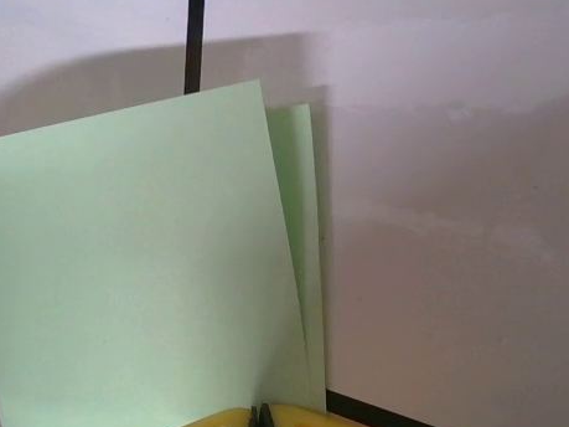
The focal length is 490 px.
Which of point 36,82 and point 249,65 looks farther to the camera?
point 36,82

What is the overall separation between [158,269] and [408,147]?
5.1 centimetres

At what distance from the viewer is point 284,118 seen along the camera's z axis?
0.08m

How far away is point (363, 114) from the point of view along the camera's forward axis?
0.08 meters

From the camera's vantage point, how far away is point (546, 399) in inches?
2.63

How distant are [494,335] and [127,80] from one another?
0.08 m

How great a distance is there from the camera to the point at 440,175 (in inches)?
2.85

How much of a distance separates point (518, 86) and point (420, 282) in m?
0.03

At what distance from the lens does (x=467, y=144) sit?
70 mm

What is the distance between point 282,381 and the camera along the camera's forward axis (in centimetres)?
8.6

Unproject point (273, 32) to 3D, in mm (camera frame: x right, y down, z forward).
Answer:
(-2, -30, 85)

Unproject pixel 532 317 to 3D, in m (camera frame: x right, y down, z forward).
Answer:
(0.034, 0.014, 0.067)

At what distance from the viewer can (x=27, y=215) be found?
109 millimetres

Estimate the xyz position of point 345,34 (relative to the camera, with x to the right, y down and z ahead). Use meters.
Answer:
(0.009, -0.027, 0.078)

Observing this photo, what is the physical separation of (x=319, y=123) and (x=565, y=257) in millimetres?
40

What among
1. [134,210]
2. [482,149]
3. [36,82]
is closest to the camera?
[482,149]

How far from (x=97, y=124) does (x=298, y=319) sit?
0.177 feet

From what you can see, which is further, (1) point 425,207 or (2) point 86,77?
(2) point 86,77

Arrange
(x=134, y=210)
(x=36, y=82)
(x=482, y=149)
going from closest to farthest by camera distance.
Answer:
(x=482, y=149) → (x=134, y=210) → (x=36, y=82)

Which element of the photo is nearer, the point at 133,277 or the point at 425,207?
the point at 425,207

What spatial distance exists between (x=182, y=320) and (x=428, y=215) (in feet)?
0.16

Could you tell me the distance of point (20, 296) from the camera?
115 mm

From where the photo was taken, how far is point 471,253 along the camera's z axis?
71 millimetres
